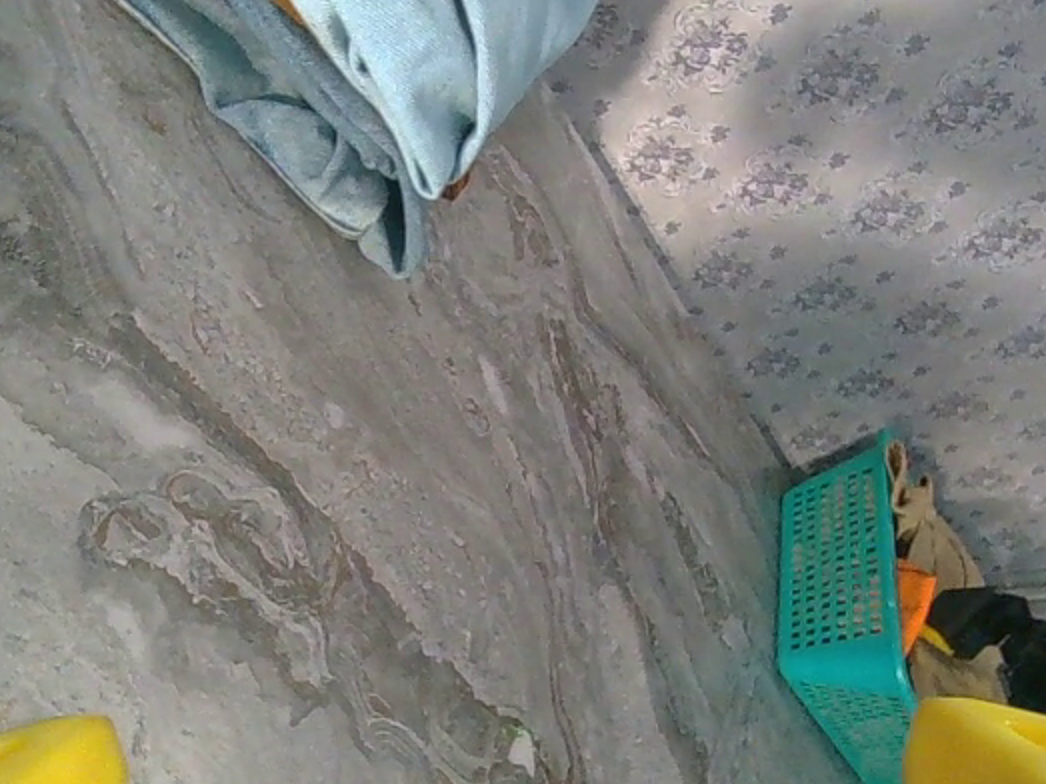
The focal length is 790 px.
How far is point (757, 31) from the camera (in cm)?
49.9
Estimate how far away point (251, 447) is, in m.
0.28
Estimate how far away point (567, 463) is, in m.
0.45
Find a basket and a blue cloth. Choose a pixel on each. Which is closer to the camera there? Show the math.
Basket: pixel (837, 595), depth: about 63.7 cm
Blue cloth: pixel (429, 55), depth: about 26.8 cm
Compare the depths: 26.8 < 63.7
Closer to the camera: blue cloth
